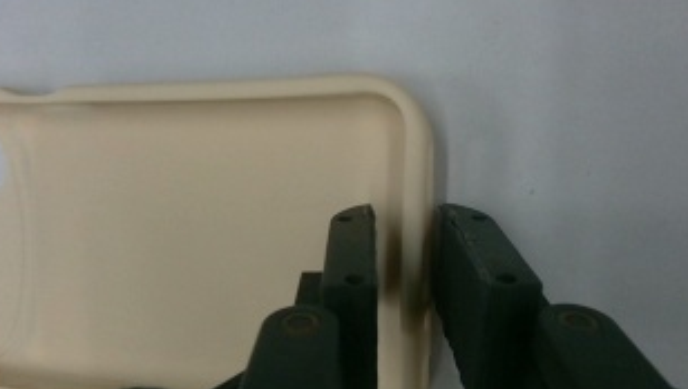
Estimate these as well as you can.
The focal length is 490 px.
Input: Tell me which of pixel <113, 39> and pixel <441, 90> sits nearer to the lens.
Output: Pixel <441, 90>.
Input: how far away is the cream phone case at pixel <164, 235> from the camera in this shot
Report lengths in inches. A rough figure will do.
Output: 5 inches.
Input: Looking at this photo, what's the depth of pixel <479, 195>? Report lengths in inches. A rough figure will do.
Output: 4 inches.
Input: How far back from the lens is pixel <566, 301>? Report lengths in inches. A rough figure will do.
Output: 4 inches.
